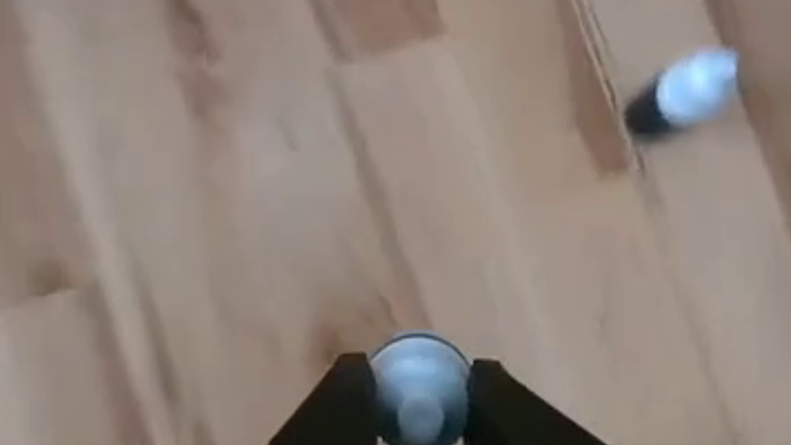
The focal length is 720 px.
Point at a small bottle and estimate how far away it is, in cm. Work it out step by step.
Position in the image: (689, 92)
Edges: (670, 67), (698, 123)
Size in the image = sqrt((698 - 670)^2 + (123 - 67)^2) = 63 px
Actual size: about 1.8 cm
Depth = focal length * actual size / size in the image = 720 * 1.8 / 63 = 20.6 cm
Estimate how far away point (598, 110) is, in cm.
23.7
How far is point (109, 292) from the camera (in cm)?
22.7
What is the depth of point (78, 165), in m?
0.230
